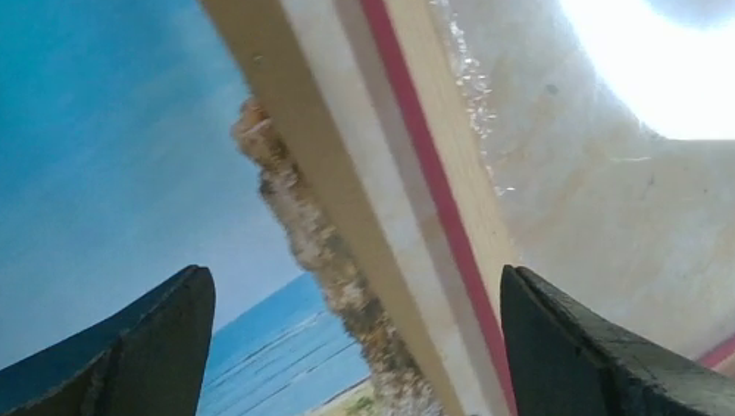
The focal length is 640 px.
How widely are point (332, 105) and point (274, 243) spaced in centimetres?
5.0

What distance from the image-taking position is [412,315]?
0.242 metres

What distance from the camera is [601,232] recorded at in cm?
26.7

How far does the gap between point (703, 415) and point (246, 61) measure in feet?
0.520

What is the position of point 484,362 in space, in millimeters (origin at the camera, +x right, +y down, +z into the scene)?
(48, 63, 262)

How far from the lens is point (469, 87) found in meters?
0.227

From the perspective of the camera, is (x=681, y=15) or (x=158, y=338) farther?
(x=681, y=15)

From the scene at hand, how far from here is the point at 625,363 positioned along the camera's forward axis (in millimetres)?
90

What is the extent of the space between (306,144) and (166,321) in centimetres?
10.5

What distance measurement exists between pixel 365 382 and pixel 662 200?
0.150 metres

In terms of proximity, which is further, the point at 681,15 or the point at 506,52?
the point at 681,15

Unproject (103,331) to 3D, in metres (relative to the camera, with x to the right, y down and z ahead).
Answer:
(-0.043, 0.020, 0.103)

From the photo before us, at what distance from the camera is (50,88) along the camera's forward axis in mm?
175

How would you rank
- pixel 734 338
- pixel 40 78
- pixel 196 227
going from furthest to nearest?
pixel 734 338, pixel 196 227, pixel 40 78

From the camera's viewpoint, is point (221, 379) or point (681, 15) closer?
point (221, 379)

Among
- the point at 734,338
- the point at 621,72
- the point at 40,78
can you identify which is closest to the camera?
the point at 40,78

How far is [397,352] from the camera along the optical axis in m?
0.241

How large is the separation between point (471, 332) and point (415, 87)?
102mm

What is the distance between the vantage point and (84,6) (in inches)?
6.78

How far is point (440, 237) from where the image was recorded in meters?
0.238

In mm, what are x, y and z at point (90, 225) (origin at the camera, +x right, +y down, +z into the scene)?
(-83, 5, 189)

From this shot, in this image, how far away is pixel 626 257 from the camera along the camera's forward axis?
0.276 m

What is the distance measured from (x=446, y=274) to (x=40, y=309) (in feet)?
0.458
